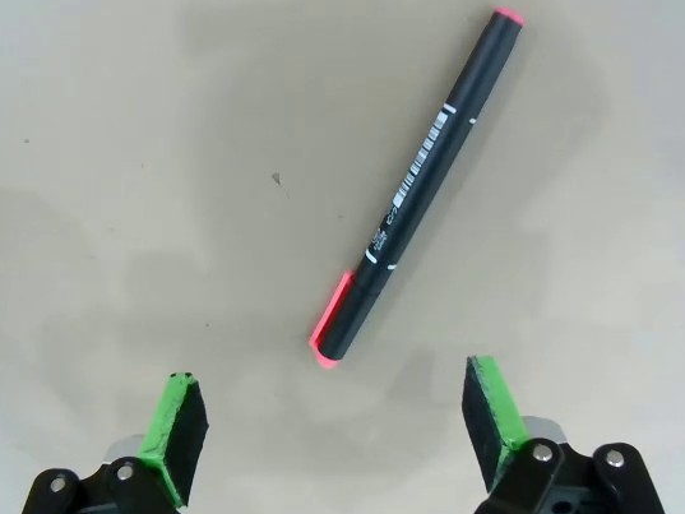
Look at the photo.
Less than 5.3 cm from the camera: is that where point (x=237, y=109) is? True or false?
false

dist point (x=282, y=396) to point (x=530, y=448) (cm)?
11.5 cm

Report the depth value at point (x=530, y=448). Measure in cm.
9.0 cm

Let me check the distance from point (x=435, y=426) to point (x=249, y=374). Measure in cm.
8.6 cm

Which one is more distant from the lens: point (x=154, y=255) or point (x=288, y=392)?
point (x=288, y=392)

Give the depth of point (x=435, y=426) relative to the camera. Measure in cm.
19.5 cm

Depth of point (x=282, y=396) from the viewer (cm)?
18.3 cm

